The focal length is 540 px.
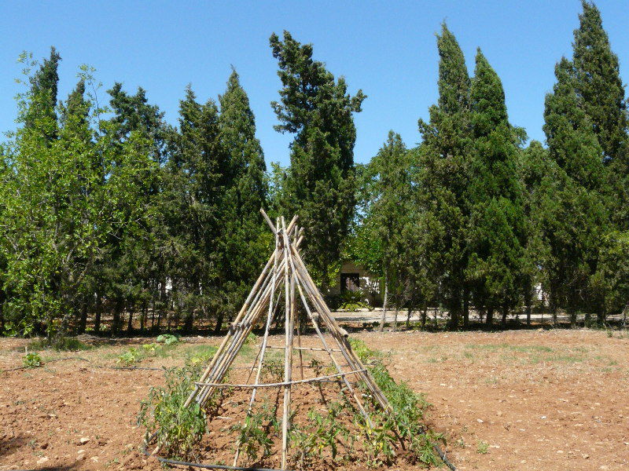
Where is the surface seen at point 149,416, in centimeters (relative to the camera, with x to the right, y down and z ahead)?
(-181, 199, 591)

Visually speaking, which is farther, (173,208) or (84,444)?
(173,208)

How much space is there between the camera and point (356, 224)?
89.2 feet

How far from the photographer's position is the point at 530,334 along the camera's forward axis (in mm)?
14961

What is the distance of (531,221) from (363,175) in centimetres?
1076

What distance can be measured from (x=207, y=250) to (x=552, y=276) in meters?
11.0

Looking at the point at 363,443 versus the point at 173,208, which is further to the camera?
the point at 173,208

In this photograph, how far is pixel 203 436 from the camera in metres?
5.23

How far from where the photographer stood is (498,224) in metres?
16.9

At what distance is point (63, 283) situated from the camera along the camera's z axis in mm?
12961

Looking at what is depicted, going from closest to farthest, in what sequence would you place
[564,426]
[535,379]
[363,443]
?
[363,443], [564,426], [535,379]

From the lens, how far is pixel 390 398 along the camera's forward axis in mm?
5344

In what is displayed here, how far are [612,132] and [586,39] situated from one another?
3870 millimetres

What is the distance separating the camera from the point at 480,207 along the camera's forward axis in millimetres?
17047

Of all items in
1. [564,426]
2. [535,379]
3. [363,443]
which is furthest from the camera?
[535,379]

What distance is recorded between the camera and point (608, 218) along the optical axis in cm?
1703

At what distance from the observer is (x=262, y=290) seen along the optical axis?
20.6 feet

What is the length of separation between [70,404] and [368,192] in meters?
20.8

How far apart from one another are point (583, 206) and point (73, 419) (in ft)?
51.1

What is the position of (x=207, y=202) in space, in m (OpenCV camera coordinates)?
(-3.56, -1.12, 17.98)

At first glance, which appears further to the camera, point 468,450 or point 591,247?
point 591,247

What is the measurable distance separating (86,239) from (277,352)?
5.84 m

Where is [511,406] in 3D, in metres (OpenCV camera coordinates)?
(2.55, 2.22, 6.97)
